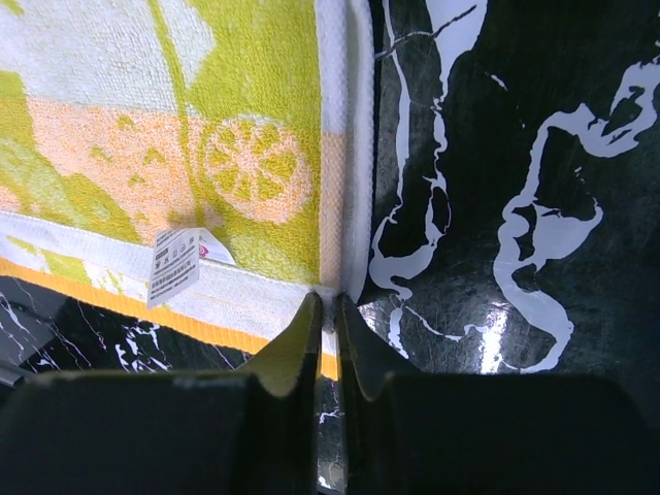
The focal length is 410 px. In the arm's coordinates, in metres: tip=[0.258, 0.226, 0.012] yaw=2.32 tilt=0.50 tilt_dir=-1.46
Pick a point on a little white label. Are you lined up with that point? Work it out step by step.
Little white label: pixel (176, 267)
Where the gripper would land: (329, 304)
Offset right in the image ≈ -0.049 m
Offset up in the image ≈ 0.016 m
Image right, in the arm's axes = (cos(yaw), sin(yaw)) = (cos(2.32), sin(2.32)) = (-0.681, 0.732)
Image up, in the arm's axes = (-sin(yaw), cos(yaw)) = (-0.732, -0.681)
Move = offset right * image right + offset up * image up = -0.049 * (-0.681, 0.732) + 0.016 * (-0.732, -0.681) = (0.022, -0.047) m
New position = tip + move = (0.258, 0.226) + (0.022, -0.047) = (0.280, 0.179) m
Distance to move = sqrt(0.022^2 + (-0.047)^2) = 0.052 m
Lined up (within 0.02 m)? 0.052 >= 0.02, so no
